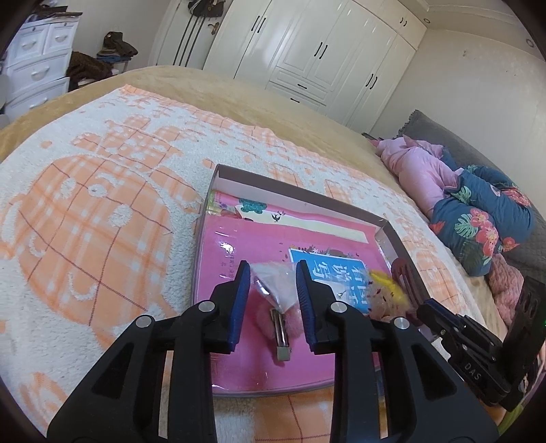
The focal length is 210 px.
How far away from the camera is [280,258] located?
0.217 m

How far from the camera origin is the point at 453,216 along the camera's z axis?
21.67 inches

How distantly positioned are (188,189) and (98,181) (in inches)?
4.46

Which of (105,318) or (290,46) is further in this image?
(290,46)

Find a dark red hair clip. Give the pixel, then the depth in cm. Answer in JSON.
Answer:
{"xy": [402, 272], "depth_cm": 26.2}

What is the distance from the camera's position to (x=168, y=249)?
0.552 feet

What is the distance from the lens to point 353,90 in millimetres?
2202

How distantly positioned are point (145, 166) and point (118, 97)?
0.324 m

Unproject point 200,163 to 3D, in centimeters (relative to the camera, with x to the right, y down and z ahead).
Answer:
(-10.4, -7.8, 28.5)

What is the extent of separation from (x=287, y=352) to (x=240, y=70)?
2601 millimetres

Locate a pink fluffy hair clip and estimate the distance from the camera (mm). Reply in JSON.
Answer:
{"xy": [281, 327], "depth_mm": 138}

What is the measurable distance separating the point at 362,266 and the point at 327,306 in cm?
21.4

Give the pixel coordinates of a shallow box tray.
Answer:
(218, 172)

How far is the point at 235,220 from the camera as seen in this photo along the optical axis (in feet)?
0.759

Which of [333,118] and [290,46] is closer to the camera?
[290,46]

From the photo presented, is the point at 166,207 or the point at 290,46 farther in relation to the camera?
the point at 290,46

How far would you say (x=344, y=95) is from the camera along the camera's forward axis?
225.0 centimetres

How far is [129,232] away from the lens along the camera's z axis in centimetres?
15.7

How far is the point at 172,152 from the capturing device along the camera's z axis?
0.274 meters

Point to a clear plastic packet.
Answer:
[275, 285]

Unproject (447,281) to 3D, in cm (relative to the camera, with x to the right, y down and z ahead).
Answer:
(42.6, 15.7, 36.1)
